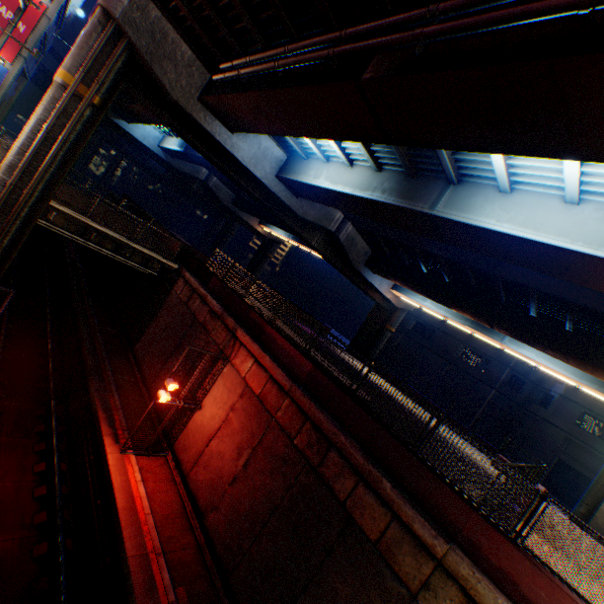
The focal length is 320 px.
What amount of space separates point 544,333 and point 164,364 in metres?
20.6

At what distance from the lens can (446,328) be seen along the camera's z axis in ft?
135

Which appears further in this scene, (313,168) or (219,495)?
(313,168)

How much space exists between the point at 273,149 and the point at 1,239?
1303cm

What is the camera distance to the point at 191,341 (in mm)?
16307

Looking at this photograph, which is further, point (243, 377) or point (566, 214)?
point (243, 377)

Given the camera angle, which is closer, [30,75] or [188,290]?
[188,290]

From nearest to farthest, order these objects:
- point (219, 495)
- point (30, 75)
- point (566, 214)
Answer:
point (566, 214), point (219, 495), point (30, 75)

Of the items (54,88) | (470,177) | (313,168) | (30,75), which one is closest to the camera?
(470,177)

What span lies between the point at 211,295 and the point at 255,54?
10.6 meters

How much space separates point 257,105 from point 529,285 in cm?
1472

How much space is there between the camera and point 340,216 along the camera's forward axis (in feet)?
74.3

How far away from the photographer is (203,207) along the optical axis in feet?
262

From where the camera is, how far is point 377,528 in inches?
315

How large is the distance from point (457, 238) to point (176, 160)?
37227 millimetres

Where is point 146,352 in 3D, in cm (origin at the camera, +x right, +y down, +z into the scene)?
(-918, 297, 1880)

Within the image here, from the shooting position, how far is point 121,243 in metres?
17.9

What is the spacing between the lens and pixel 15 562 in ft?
28.5

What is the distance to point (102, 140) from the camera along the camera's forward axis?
70.7 metres

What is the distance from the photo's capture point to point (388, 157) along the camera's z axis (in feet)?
40.4

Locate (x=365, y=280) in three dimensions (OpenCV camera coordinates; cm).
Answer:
(580, -198, 2866)

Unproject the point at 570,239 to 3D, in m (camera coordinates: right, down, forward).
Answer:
(7.05, -1.66, 8.18)

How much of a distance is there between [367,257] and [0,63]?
2735cm
